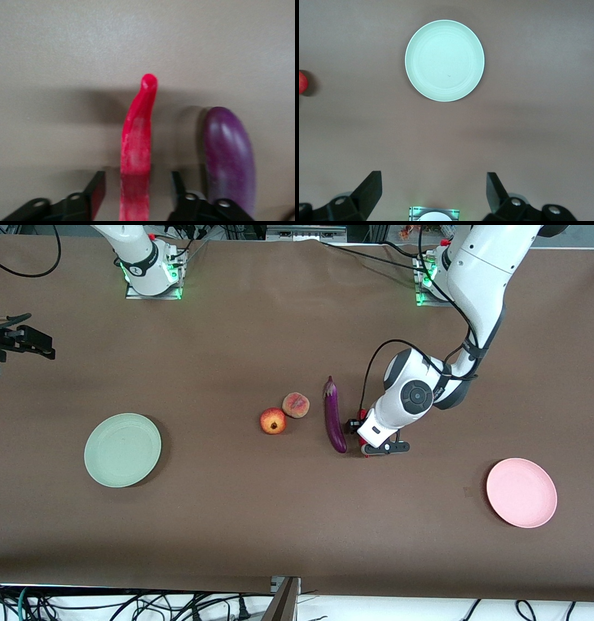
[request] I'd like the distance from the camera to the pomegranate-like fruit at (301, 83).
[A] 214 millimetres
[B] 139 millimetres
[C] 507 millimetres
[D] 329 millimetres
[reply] [C]
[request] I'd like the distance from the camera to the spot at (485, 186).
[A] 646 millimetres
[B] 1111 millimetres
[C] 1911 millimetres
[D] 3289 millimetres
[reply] [A]
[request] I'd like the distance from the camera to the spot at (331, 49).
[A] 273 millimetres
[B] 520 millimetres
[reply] [B]
